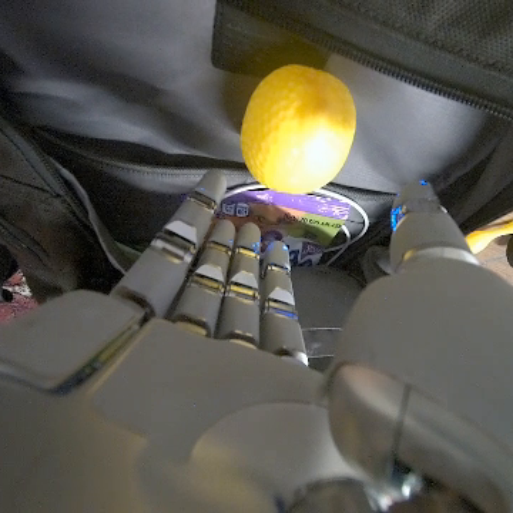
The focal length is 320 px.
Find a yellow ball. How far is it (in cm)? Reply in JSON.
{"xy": [301, 113], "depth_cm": 14.2}
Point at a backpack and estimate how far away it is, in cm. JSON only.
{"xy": [73, 101], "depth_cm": 17.6}
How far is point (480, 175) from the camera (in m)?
0.194
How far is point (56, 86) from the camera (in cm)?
16.5
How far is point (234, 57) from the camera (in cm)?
16.0
